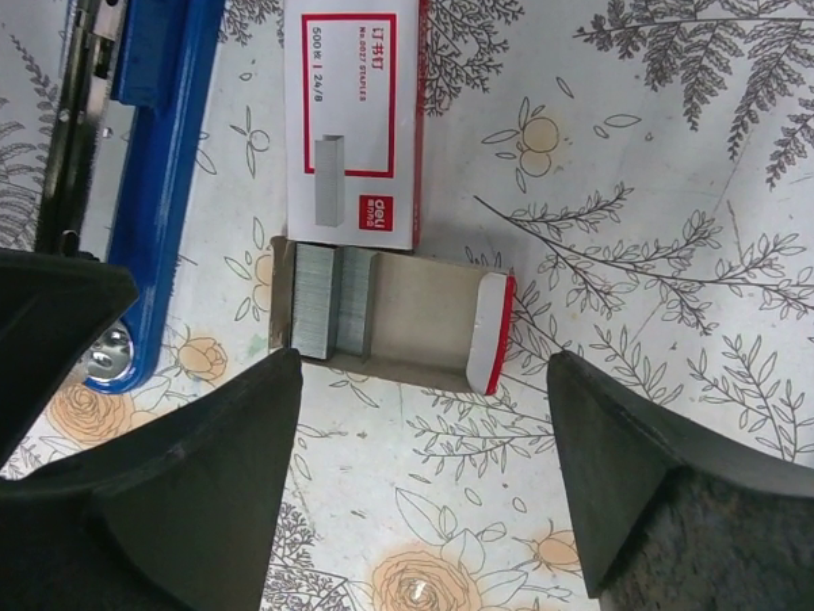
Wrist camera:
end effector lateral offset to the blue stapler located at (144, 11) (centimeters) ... left 7.5
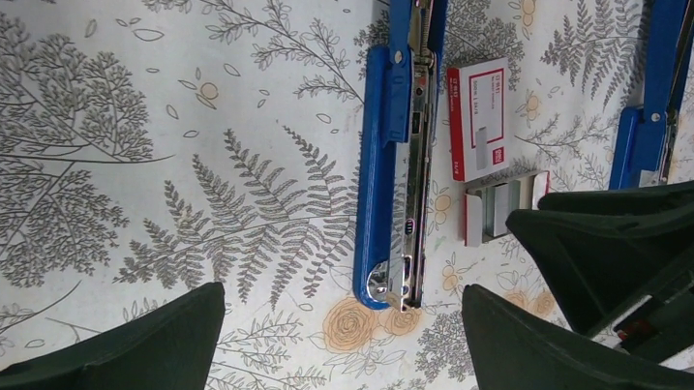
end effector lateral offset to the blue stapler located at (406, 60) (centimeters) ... right 3.0
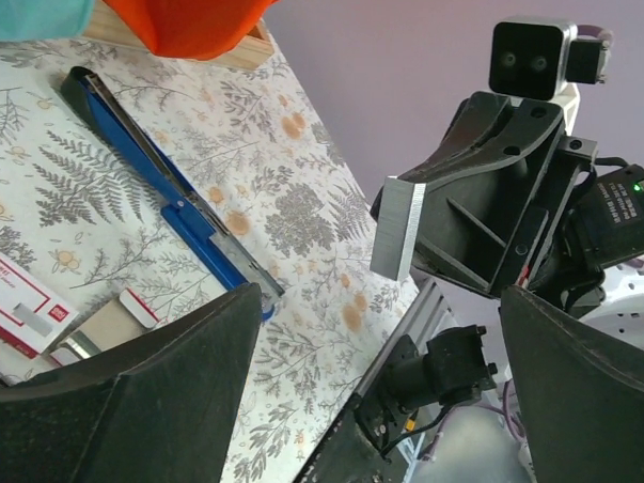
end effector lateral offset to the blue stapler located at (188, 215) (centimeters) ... left 18.9
